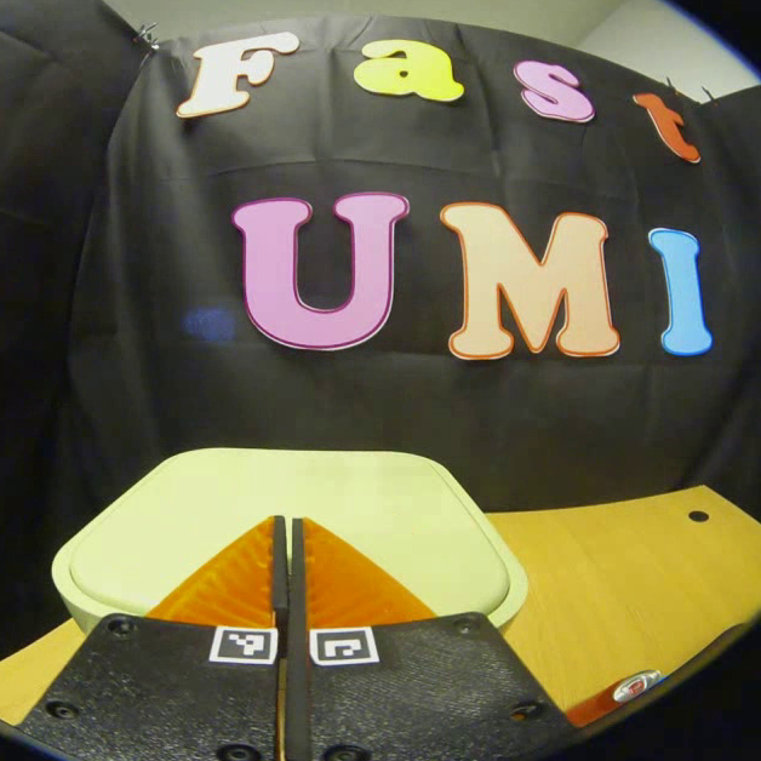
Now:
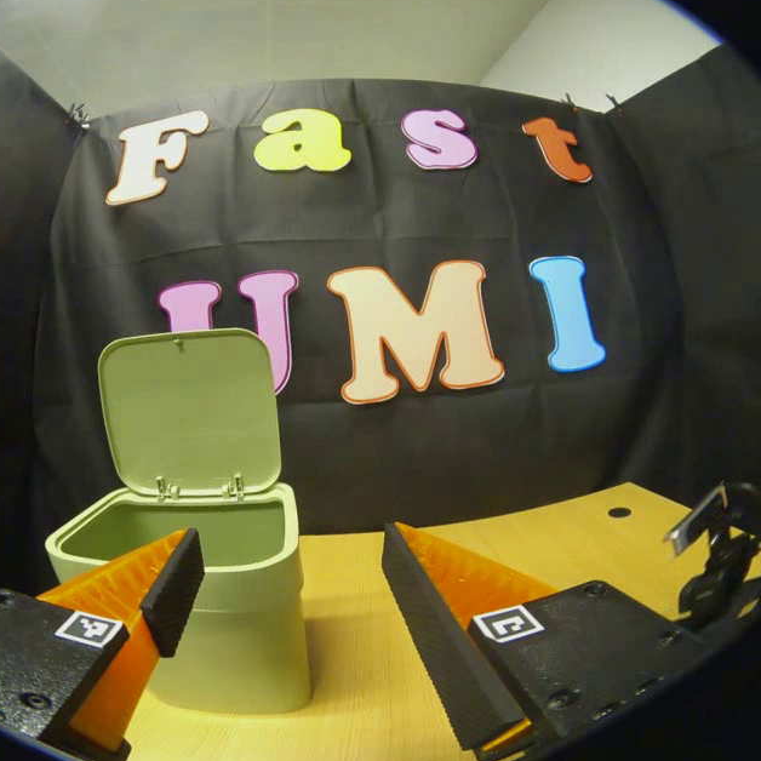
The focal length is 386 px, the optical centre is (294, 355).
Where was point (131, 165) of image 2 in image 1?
[207, 80]
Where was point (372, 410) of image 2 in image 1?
[479, 369]
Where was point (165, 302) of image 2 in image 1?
[241, 220]
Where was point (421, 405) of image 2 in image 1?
[529, 371]
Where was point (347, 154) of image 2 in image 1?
[459, 87]
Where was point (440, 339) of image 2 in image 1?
[560, 296]
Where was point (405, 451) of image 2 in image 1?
[507, 423]
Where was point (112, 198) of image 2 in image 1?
[183, 110]
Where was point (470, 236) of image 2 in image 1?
[592, 192]
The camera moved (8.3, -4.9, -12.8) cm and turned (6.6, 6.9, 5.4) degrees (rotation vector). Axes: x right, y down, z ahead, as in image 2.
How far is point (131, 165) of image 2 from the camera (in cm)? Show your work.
In image 1: (207, 80)
Lens distortion: too large to triangulate
Depth by eye ≈ 79.9 cm
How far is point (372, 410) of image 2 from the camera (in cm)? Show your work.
In image 1: (479, 369)
Lens distortion: too large to triangulate
Depth by eye ≈ 73.4 cm
